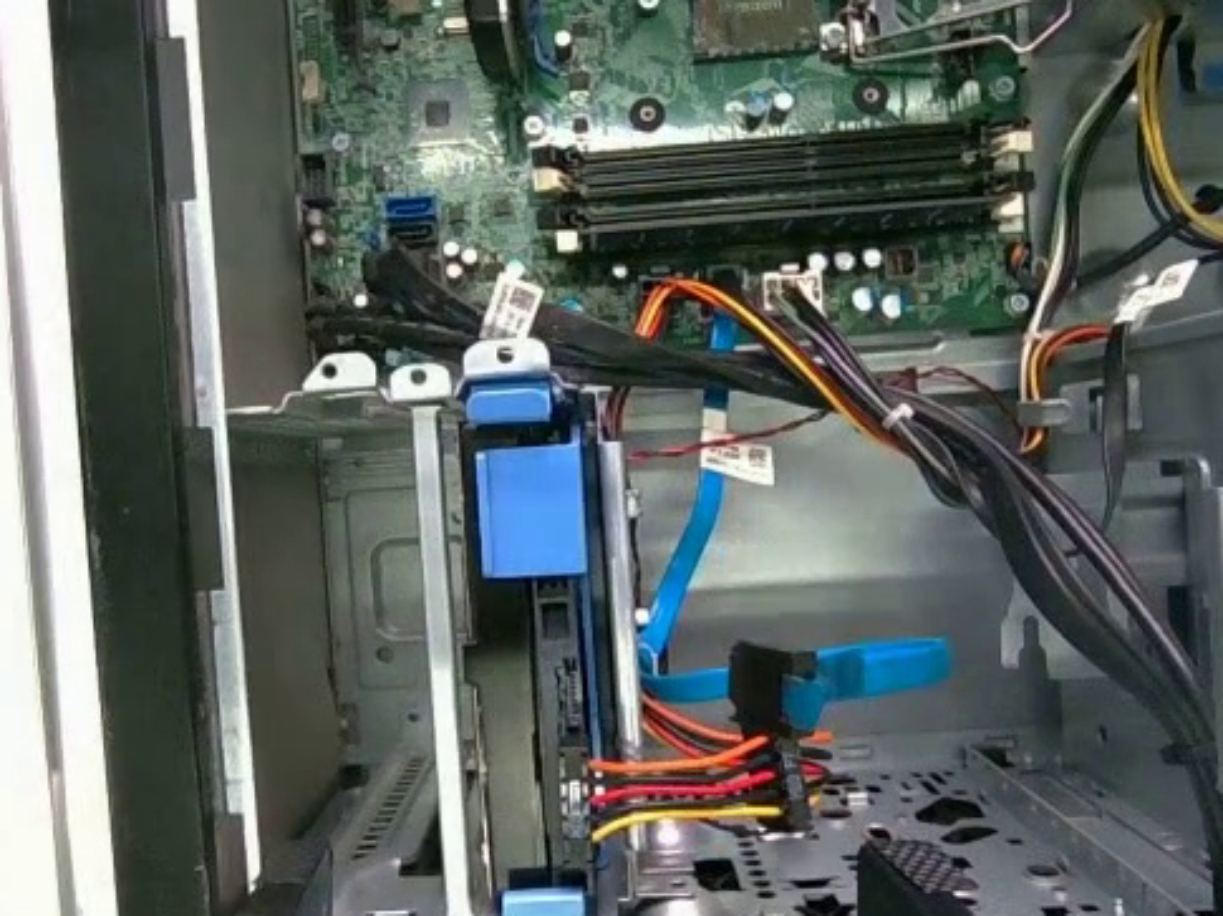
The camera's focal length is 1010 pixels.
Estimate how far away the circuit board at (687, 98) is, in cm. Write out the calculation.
Actual size ≈ 24.3 cm
Edge pixels: (301, 98), (1025, 98)
Apparent size = 1025 - 301 = 724 px
Depth = focal length · actual size / apparent size = 1010 · 24.3 / 724 = 33.9 cm
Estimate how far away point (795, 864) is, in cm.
27.5
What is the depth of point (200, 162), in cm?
19.5
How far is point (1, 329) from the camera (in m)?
0.371
